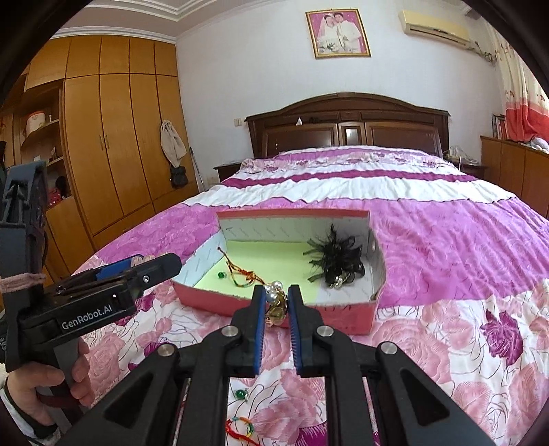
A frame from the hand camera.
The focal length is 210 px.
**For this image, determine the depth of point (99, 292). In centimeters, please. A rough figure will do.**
Maybe 8 centimeters.

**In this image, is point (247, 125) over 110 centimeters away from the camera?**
Yes.

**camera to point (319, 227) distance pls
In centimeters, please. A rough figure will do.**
Close to 33 centimeters.

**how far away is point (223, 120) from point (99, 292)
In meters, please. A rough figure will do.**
Close to 2.45 meters.

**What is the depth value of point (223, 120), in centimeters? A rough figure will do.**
206 centimeters, roughly.

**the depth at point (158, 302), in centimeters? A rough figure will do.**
The camera is 29 centimeters from point (158, 302).

